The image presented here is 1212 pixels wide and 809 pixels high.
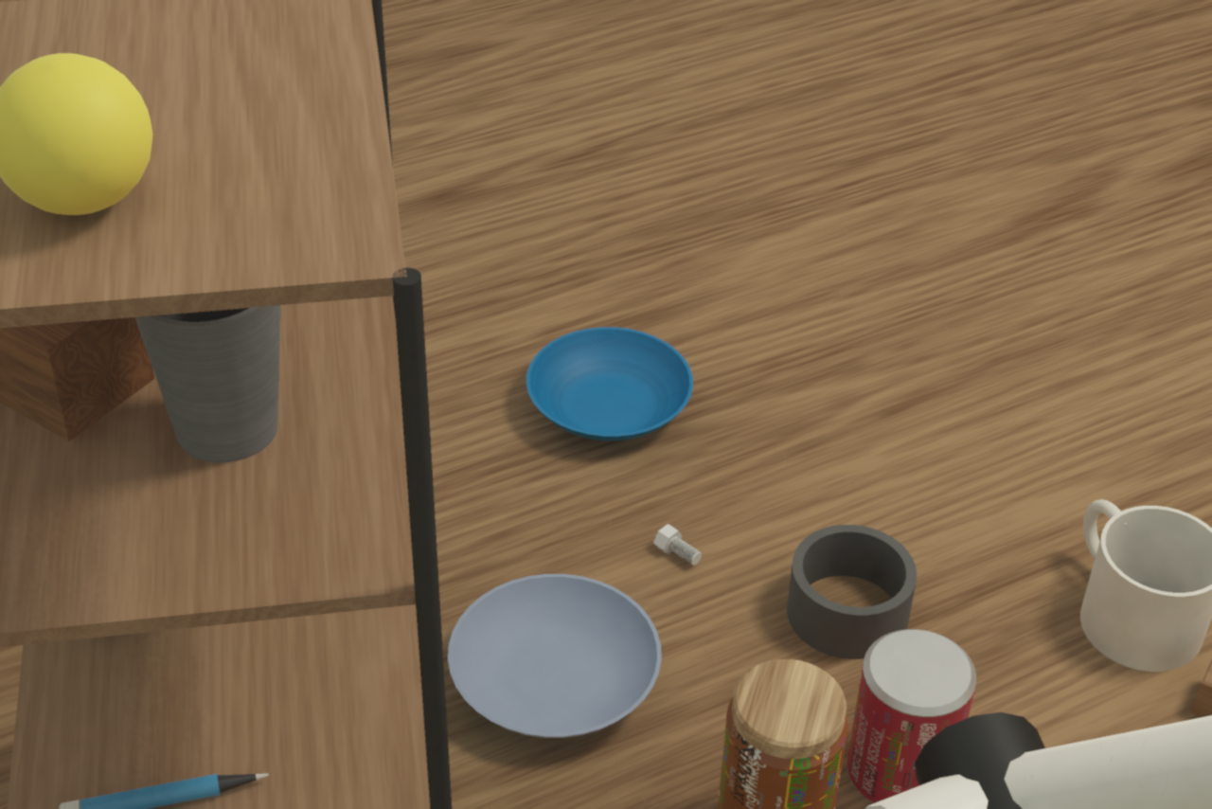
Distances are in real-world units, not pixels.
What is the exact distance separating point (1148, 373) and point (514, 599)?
0.612m

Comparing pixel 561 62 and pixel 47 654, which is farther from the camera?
pixel 561 62

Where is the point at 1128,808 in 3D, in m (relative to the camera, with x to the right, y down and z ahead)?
(0.232, 0.179, 0.832)

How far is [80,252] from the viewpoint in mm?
778

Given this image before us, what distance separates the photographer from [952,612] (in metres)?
1.411

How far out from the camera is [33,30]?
0.910 metres

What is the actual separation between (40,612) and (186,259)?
0.688 feet

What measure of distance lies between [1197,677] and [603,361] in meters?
0.548

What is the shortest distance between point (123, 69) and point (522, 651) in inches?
24.14

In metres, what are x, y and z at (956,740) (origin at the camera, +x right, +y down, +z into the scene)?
(0.169, 0.162, 0.905)

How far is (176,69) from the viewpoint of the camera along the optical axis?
0.886m

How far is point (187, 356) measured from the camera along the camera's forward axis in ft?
2.953

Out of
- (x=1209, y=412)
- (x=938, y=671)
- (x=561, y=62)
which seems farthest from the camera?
(x=561, y=62)

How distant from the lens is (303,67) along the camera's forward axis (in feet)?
2.918

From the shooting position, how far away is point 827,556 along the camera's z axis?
1.418 metres

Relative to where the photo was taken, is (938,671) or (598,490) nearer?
(938,671)

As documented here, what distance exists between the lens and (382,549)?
914 mm
